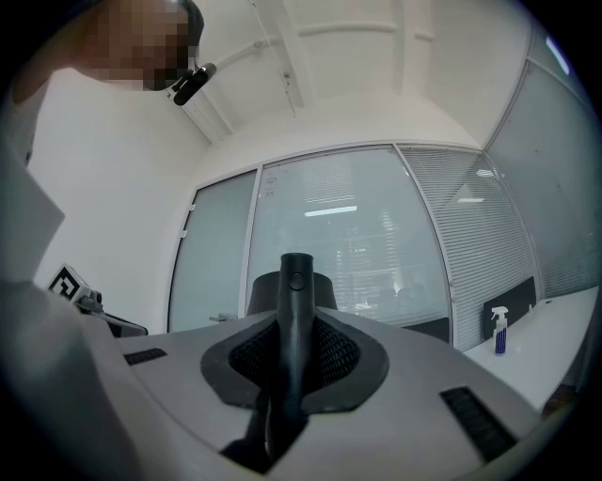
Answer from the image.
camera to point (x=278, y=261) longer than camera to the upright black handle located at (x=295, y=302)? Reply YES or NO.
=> YES
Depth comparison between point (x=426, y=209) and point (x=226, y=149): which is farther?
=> point (x=226, y=149)
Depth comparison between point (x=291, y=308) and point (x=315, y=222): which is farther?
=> point (x=315, y=222)
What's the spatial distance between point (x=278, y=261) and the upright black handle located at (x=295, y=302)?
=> 83.4 centimeters
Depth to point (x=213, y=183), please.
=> 149.6 centimeters
